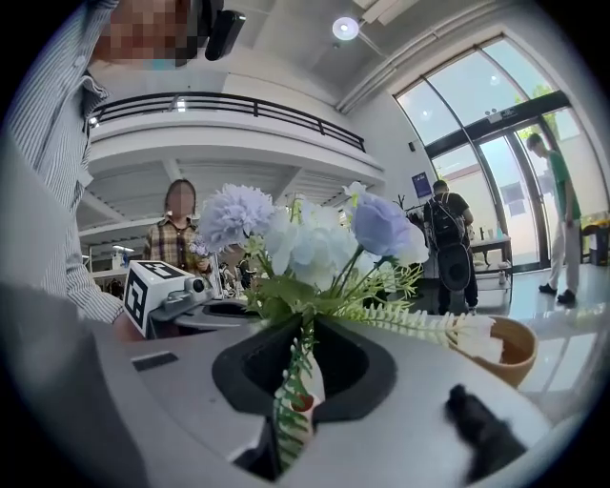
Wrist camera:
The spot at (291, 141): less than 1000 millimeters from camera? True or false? False.
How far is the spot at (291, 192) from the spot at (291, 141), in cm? ~154.2 centimeters
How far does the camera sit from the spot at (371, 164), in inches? It's roughly 104.8 inches from the lens.
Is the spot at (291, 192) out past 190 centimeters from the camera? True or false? True.
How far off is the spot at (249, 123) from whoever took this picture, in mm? Around 1427 millimeters.
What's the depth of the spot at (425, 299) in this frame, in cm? Maybe 183.9 centimeters.
